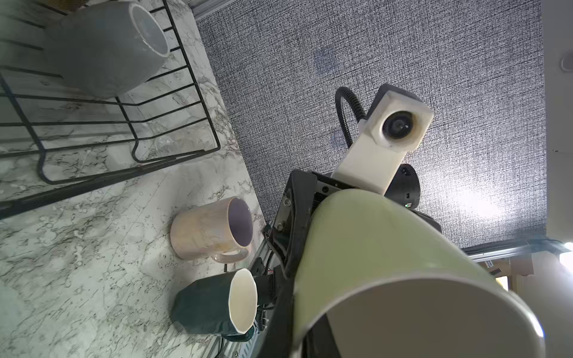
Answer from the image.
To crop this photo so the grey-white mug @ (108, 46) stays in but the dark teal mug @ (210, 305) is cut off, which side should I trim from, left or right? right
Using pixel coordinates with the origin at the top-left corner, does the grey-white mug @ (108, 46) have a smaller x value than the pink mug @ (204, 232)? yes
